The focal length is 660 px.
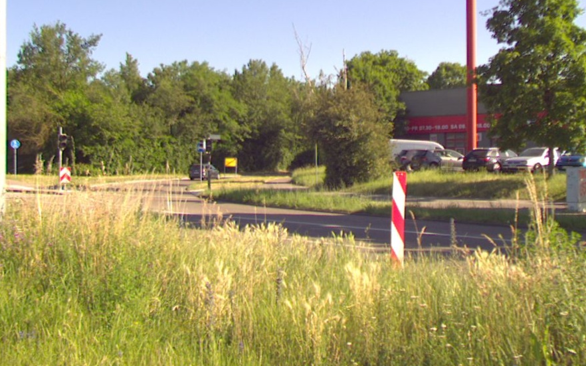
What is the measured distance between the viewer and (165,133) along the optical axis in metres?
75.6

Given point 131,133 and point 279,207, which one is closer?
point 279,207

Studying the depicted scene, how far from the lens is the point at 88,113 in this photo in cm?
7099

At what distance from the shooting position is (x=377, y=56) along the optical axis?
7861cm

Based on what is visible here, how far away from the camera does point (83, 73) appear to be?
7270 cm

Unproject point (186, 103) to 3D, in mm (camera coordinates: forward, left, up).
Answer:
(79228, 12797, 9245)

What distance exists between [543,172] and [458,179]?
167 inches

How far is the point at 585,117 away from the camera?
27139 millimetres

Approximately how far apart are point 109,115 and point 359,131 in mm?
41578

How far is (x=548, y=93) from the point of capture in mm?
28684

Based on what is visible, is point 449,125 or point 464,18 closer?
point 464,18

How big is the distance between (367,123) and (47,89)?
46.9m

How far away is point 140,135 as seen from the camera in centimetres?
7707

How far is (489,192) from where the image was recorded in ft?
93.8

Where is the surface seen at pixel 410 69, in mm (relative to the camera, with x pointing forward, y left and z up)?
(77455, -13757, 13014)

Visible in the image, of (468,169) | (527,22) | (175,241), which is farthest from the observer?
(468,169)

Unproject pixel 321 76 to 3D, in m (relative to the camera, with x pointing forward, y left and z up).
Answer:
(48.02, -2.04, 7.59)

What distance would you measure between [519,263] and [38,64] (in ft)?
235

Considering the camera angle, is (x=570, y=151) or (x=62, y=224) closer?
(x=62, y=224)

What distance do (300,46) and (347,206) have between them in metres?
25.3

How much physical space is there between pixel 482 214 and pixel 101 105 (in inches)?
2375

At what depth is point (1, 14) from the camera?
8703 millimetres

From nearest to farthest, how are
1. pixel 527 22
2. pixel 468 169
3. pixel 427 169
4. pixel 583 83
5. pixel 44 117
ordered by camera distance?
1. pixel 583 83
2. pixel 527 22
3. pixel 468 169
4. pixel 427 169
5. pixel 44 117
